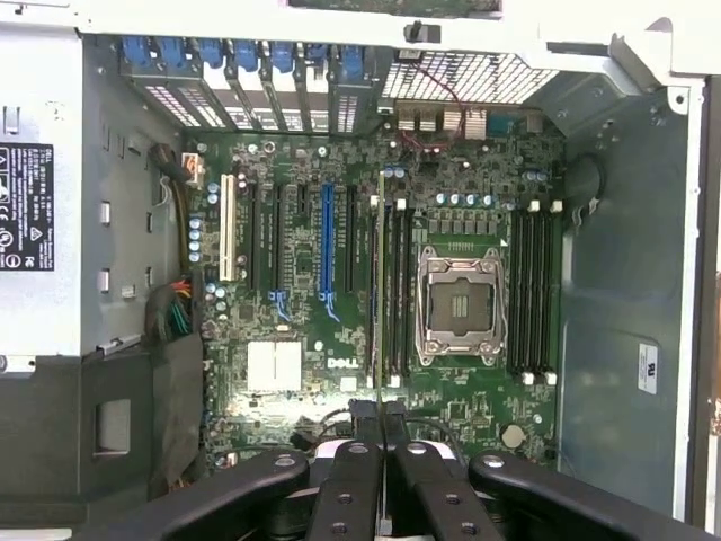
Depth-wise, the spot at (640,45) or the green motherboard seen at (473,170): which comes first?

spot at (640,45)

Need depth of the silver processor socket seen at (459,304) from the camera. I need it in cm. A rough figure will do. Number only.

38

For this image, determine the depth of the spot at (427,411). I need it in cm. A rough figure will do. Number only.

39

